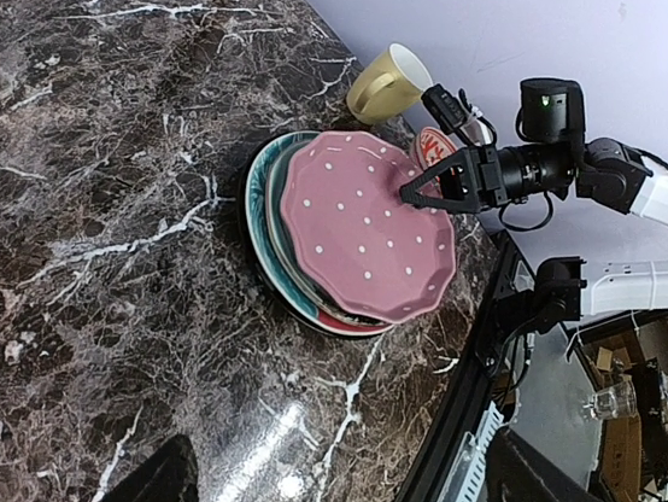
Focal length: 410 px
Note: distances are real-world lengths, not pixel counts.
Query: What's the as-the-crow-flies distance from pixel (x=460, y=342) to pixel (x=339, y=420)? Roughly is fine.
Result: Approximately 9 inches.
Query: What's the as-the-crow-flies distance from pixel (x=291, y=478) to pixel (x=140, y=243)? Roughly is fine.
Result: Approximately 9 inches.
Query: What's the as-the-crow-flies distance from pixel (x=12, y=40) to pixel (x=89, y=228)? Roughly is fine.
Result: Approximately 8 inches.
